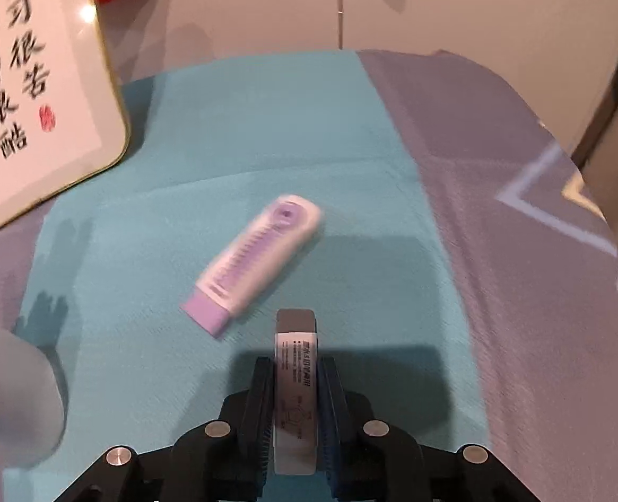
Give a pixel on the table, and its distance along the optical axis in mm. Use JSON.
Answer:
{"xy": [536, 249], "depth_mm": 155}

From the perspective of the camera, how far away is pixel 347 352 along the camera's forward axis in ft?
0.427

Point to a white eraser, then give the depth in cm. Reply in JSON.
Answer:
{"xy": [296, 376], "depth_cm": 11.1}

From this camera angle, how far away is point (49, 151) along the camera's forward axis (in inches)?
6.91

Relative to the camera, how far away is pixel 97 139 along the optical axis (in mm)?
187

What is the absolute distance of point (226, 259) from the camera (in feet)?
0.460

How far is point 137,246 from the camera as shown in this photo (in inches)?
6.42

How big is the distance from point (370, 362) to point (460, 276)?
6.3 centimetres

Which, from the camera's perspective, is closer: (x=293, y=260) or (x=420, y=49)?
(x=293, y=260)

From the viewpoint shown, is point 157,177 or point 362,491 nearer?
point 362,491

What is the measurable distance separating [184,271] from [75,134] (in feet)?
0.471

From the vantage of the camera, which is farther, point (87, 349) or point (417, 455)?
point (87, 349)

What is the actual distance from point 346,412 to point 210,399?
0.216 feet

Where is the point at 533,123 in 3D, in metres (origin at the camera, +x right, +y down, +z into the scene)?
(0.198, -0.117, 0.224)

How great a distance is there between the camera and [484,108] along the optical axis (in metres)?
0.231

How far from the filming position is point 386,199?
0.174m

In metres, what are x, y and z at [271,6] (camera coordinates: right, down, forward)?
(-0.049, -0.362, 0.379)

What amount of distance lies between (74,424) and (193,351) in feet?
0.249

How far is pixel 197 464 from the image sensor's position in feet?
0.191
